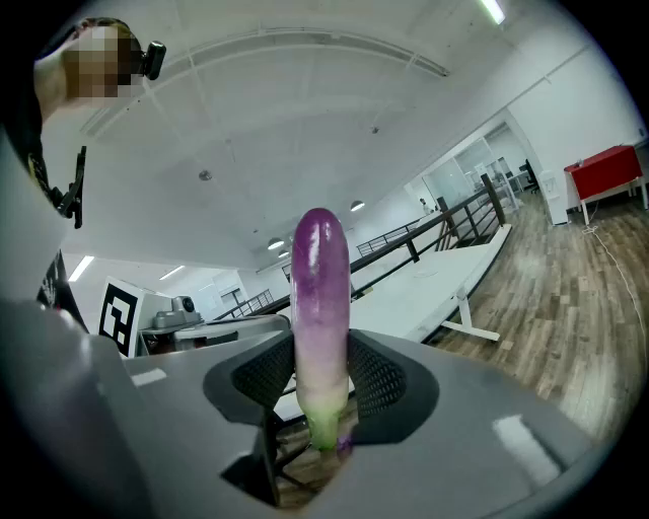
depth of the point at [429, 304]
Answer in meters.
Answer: 0.60 m
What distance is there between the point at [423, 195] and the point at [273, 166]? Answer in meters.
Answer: 5.40 m
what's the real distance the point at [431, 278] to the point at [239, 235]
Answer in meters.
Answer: 4.85 m
